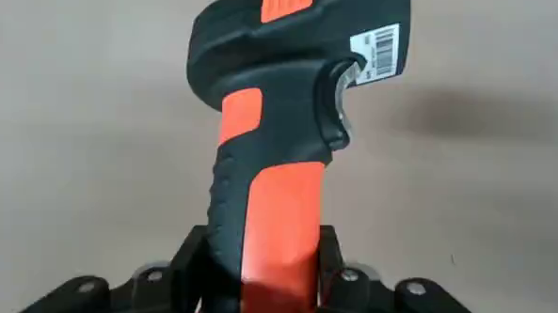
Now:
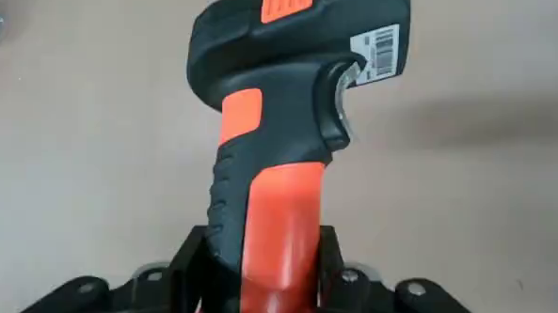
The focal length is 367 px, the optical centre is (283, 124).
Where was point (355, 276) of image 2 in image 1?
on the gripper
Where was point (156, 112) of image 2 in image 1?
[101, 21]
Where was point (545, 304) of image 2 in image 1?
[465, 278]
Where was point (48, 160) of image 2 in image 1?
out of view
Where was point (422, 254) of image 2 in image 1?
[371, 223]
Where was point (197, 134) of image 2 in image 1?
[150, 59]
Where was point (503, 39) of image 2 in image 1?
[499, 33]
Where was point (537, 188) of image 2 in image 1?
[488, 180]
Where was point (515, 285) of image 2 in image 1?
[446, 261]
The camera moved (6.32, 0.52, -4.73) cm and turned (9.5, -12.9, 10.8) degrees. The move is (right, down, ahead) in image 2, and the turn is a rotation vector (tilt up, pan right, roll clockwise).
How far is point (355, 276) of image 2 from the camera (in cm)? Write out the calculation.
In image 1: it moves with the camera, so can't triangulate
Depth ≈ 10.5 cm
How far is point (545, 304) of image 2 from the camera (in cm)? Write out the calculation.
In image 1: (465, 278)
Lens distortion: small
Without the rotation = (465, 278) rotated by (-9.5, 12.9, -10.8) degrees = (649, 334)
Disparity in x = 649 - 545 = 104 px
Pixels from centre = 649 - 283 = 366 px
Depth = (focal length * move right - pixels from centre * move ahead) / disparity = (367 * 6.32 - 366 * (-4.73)) / 104 = (2319.44 - (-1731.18)) / 104 = 4050.62 / 104 = 38.9 cm
